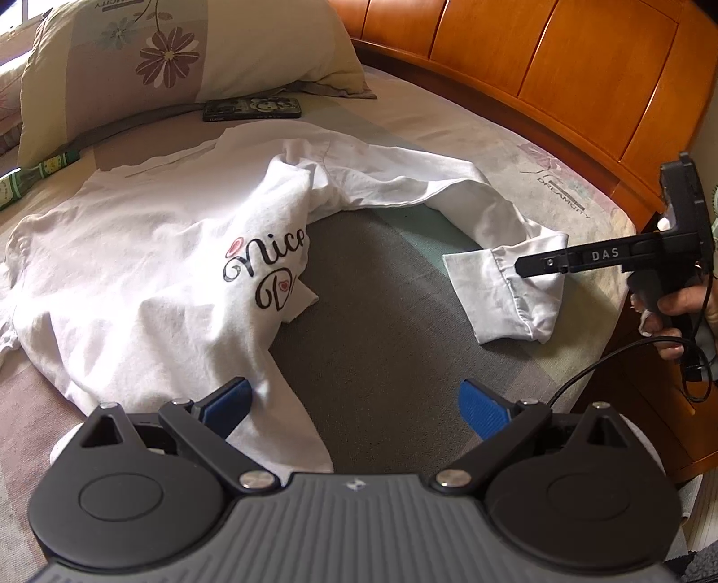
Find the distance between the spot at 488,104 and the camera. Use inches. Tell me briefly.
Roughly 24.5 inches.
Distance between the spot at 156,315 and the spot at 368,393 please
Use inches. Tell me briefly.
Somewhere around 5.6 inches.
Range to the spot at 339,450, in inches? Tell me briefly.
7.4 inches from the camera.
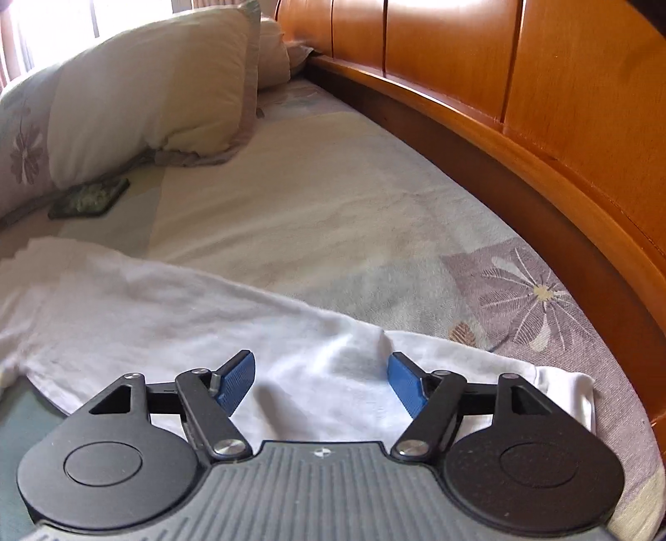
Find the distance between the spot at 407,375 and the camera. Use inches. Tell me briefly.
Roughly 4.1 inches.
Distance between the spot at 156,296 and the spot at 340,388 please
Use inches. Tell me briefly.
Somewhere around 6.1 inches.
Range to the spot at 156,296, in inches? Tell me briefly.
8.5 inches from the camera.
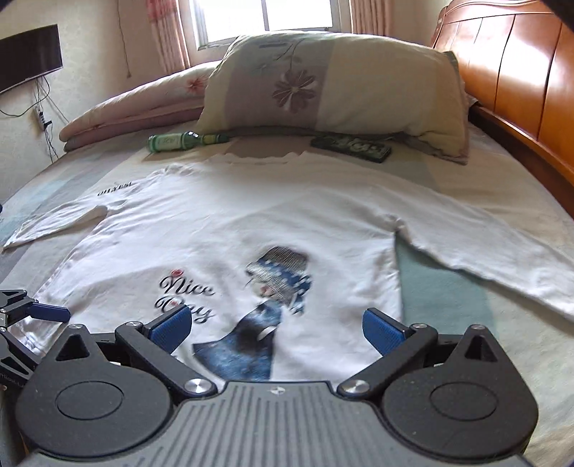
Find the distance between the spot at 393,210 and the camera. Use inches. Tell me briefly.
Roughly 12.7 inches.
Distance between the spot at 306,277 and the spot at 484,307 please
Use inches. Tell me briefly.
Somewhere around 7.2 inches.
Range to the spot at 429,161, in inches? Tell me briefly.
17.4 inches from the camera.
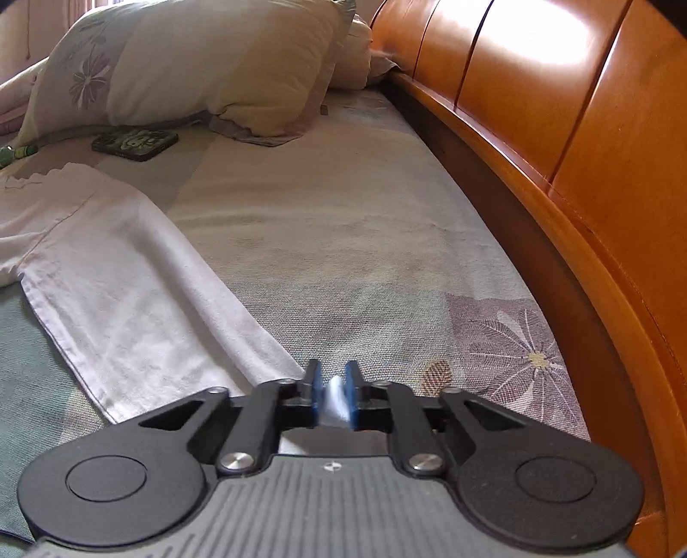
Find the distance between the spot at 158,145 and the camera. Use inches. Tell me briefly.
Roughly 14.4 inches.
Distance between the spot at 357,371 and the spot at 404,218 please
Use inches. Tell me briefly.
Somewhere around 7.9 inches.
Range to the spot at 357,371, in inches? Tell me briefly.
4.9 inches from the camera.
